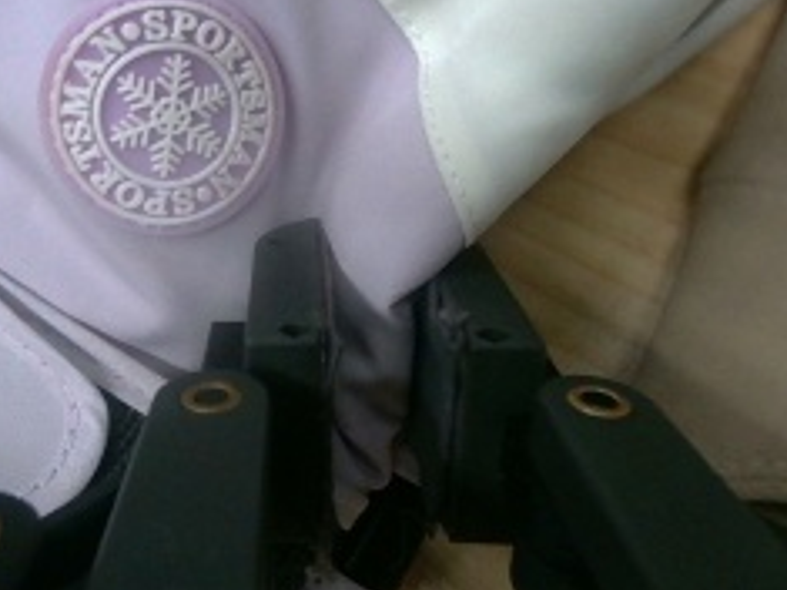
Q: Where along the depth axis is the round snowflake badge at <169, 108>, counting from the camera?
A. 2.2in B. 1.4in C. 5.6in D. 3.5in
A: D.
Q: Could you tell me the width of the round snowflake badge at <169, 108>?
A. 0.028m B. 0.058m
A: A.
